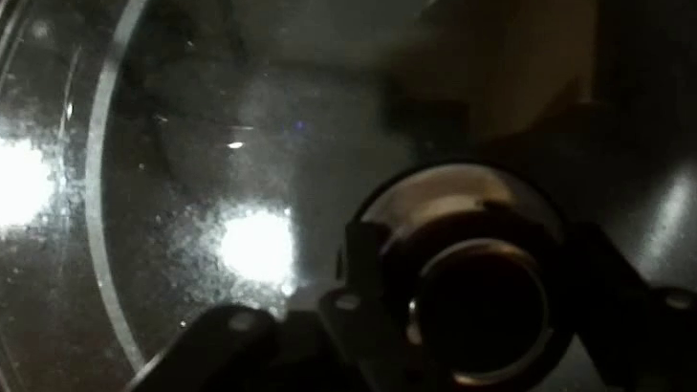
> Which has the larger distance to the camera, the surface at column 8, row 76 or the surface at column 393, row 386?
Probably the surface at column 8, row 76.
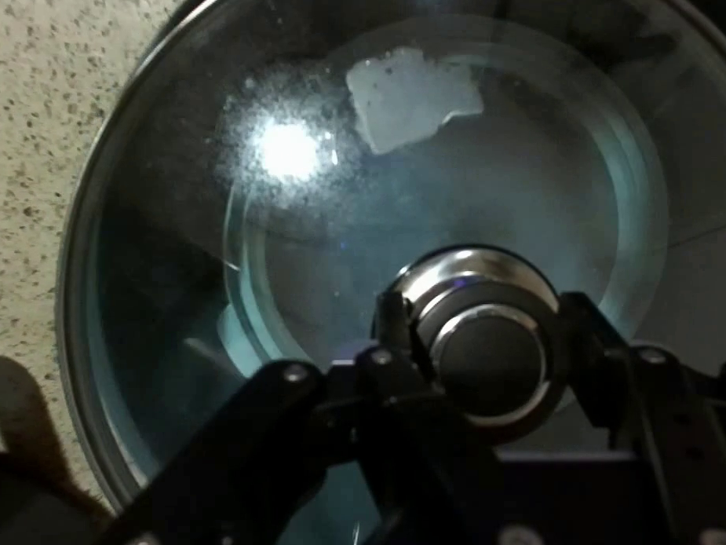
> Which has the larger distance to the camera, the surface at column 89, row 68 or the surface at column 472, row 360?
Probably the surface at column 89, row 68.
